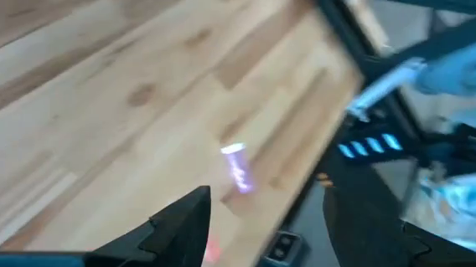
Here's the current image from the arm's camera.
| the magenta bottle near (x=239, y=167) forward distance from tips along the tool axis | 0.25 m. |
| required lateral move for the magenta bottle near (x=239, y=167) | Left. |
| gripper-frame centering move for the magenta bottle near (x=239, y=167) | 0.02 m left, 0.09 m down. |
